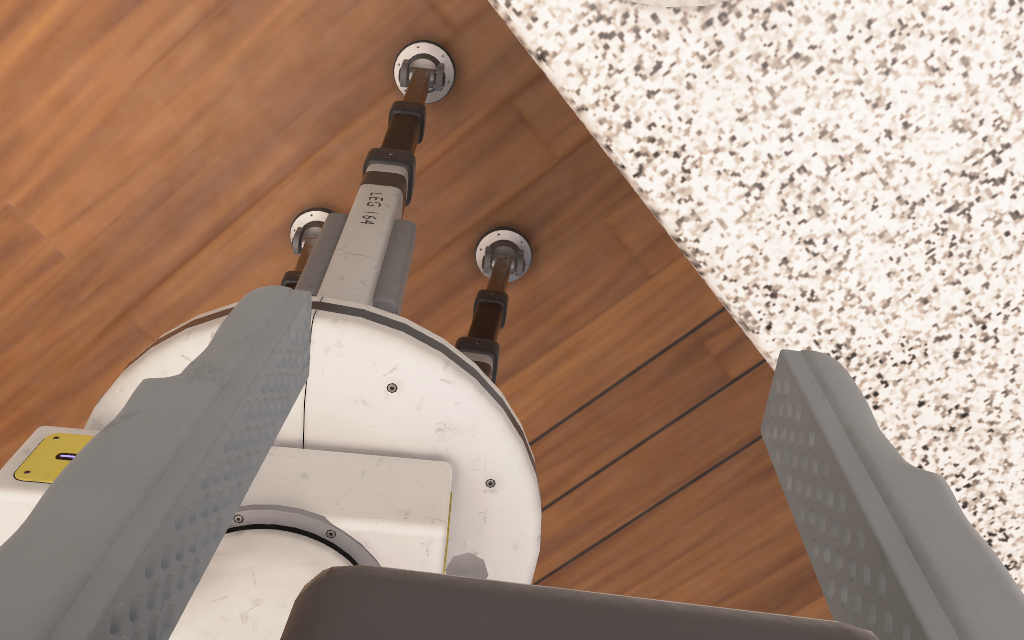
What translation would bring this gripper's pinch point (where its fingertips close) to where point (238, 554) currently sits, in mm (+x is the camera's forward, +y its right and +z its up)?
(360, -156, -122)

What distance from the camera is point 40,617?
0.09 metres

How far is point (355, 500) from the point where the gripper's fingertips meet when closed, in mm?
433

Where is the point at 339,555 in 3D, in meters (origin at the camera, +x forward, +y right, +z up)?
(0.556, -0.101, -0.137)

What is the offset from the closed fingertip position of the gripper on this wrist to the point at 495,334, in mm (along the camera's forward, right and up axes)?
(1056, -26, -11)

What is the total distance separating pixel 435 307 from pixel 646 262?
0.37 meters

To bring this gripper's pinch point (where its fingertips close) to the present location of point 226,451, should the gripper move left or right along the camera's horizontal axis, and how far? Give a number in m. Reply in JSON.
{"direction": "left", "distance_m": 0.042}

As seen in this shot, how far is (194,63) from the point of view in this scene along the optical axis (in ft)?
4.93

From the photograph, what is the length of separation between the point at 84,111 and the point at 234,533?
1.20 m

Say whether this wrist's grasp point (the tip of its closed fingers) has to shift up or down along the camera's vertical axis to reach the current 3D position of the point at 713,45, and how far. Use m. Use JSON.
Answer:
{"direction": "up", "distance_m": 0.179}

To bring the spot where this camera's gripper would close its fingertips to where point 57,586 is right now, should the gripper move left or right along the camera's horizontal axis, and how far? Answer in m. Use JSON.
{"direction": "left", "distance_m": 0.048}

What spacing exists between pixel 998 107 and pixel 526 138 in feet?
3.27

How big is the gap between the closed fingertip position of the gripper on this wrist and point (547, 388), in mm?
1571

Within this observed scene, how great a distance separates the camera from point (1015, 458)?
71.7 cm

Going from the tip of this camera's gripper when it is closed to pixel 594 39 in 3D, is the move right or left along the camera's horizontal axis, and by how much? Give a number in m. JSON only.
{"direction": "right", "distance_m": 0.046}

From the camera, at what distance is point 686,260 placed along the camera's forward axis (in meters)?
1.64

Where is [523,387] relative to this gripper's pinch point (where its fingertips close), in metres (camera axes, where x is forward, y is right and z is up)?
(1.565, 0.016, -0.115)

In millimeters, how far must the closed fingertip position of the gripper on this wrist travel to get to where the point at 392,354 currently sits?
466

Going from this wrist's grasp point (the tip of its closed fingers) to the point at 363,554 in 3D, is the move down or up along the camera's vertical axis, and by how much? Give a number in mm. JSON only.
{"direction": "down", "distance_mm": 131}

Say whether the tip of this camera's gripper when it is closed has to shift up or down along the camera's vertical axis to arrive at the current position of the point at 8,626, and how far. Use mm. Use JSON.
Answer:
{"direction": "down", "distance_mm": 20}
